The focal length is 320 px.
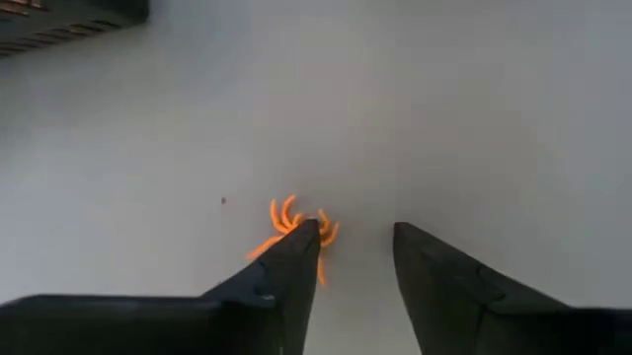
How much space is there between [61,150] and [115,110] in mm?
30

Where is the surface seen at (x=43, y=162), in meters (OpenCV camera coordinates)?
(-0.112, -0.008, 0.129)

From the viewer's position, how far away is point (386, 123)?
10.5 centimetres

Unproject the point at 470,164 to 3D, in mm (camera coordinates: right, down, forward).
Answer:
(49, -5, 103)

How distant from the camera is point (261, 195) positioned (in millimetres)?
116

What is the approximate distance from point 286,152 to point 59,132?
0.094m

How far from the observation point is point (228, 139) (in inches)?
4.53

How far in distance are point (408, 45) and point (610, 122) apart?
6.4 cm

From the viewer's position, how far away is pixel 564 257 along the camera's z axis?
10.1 centimetres

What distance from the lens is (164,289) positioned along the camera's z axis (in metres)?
0.127

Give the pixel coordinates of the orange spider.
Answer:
(295, 222)

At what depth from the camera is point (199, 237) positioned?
0.122m

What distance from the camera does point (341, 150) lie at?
10.9 cm

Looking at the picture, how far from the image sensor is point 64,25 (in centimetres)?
10.5

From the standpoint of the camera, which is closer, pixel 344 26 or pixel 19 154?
pixel 344 26

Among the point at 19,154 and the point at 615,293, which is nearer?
the point at 615,293

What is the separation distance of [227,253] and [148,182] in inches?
1.62

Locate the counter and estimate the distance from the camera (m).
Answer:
[445, 117], 0.102 m

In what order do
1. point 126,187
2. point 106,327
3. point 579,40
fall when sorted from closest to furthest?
point 106,327 < point 579,40 < point 126,187
